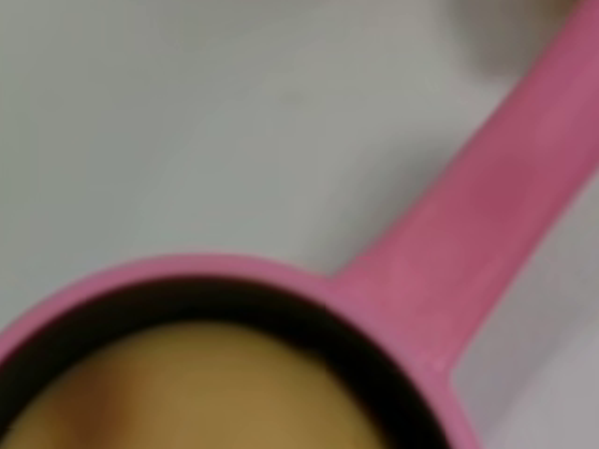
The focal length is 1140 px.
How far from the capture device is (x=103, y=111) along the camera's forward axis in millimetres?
247

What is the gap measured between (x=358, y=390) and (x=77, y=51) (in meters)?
0.12

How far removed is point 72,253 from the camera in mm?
235

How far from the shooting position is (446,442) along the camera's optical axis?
168 mm

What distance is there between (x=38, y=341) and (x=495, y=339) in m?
0.10

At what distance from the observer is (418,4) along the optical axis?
250 mm

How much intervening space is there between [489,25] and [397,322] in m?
0.09

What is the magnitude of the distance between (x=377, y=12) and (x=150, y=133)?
0.06 meters

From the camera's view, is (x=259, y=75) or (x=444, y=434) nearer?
(x=444, y=434)

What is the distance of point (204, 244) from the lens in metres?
0.23

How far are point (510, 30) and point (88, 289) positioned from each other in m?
0.12

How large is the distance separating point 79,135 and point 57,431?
93 millimetres

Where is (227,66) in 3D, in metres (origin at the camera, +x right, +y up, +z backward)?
(-0.016, 0.035, -0.248)

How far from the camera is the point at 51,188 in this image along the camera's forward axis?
0.24m

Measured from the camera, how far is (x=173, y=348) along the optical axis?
0.17m

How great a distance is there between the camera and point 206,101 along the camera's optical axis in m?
0.25

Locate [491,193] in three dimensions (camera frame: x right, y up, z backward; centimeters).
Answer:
(3.2, 0.5, -19.4)

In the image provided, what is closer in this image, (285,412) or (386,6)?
(285,412)

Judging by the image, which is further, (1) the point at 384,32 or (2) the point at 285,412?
(1) the point at 384,32

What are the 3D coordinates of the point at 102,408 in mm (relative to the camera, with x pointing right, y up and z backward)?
(-29, -27, -168)

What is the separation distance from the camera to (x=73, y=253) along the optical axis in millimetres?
235
